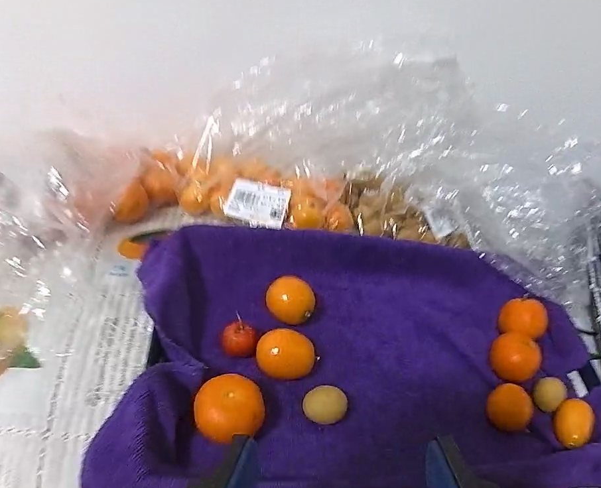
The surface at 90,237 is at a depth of 31 centimetres.
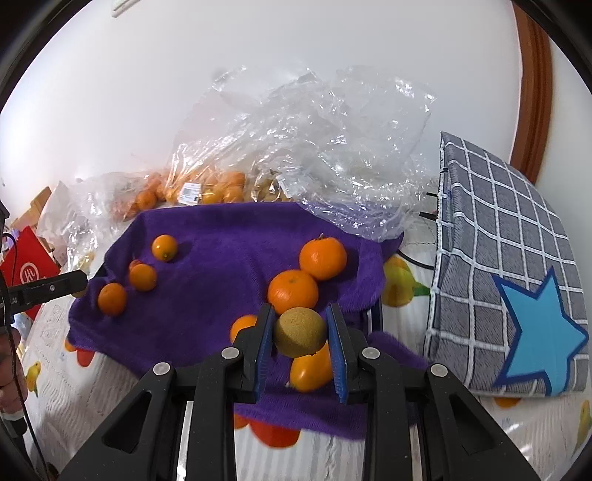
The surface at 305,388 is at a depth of 13 centimetres.
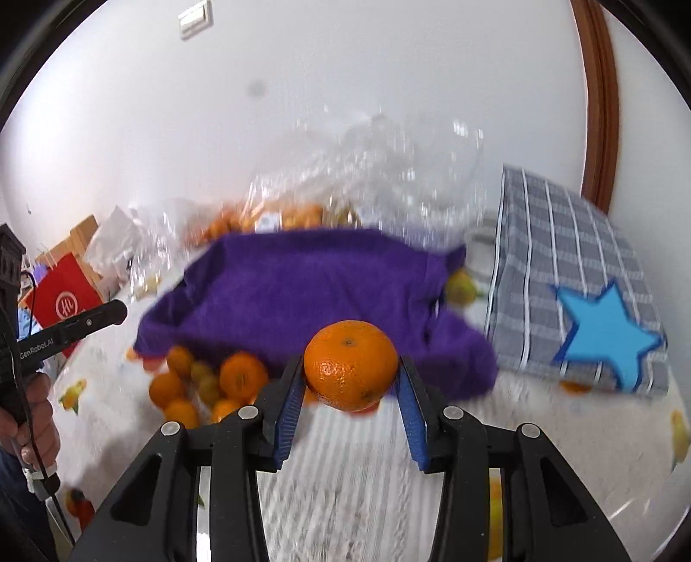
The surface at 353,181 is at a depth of 39 centimetres.
